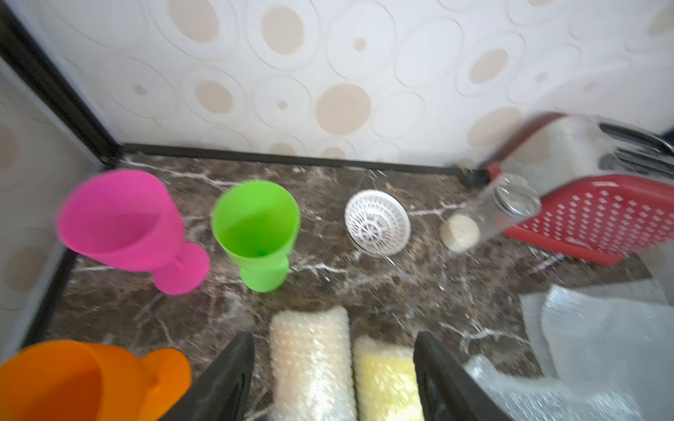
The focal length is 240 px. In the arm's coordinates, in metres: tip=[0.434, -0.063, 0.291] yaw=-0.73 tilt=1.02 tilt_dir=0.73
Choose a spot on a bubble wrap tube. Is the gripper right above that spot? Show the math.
Bubble wrap tube: at (310, 336)
Spot straight below the gripper: (302, 355)
Offset right in the image ≈ 0.007 m
Offset up in the image ≈ 0.017 m
Image right, in the arm's axes = (cos(yaw), sin(yaw)) = (cos(-0.73), sin(-0.73)) = (0.745, -0.667)
Image up, in the arm's axes = (-sin(yaw), cos(yaw)) = (0.667, 0.745)
Move = offset right × image right + offset up × image up = 0.007 × (0.745, -0.667) + 0.017 × (0.667, 0.745) = (0.017, 0.008) m
Target = tip + move = (0.434, -0.063) + (0.017, 0.008) = (0.451, -0.055) m
Distance to move = √(0.017² + 0.008²) = 0.019 m
Lined up (within 0.02 m)? 0.019 < 0.02, so yes
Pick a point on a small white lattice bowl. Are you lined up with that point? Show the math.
Small white lattice bowl: at (375, 215)
Spot straight below the gripper: (302, 355)
Offset right in the image ≈ 0.127 m
Offset up in the image ≈ 0.213 m
Image right, in the arm's axes = (cos(yaw), sin(yaw)) = (cos(-0.73), sin(-0.73)) = (0.745, -0.667)
Image up, in the arm's axes = (-sin(yaw), cos(yaw)) = (0.667, 0.745)
Move = offset right × image right + offset up × image up = 0.127 × (0.745, -0.667) + 0.213 × (0.667, 0.745) = (0.237, 0.074) m
Target = tip + move = (0.434, -0.063) + (0.237, 0.074) = (0.671, 0.011) m
Distance to move = √(0.237² + 0.074²) = 0.248 m
Lined up (within 0.02 m)? 0.248 ≥ 0.02, so no
